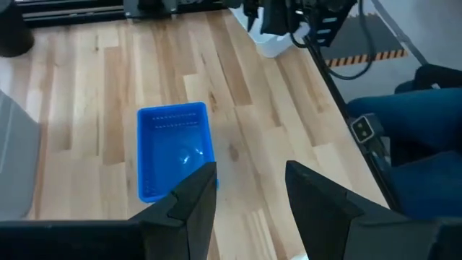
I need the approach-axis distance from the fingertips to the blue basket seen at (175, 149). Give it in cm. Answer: 29.9
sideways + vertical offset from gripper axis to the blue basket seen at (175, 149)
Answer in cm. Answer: left 11.7; down 12.1
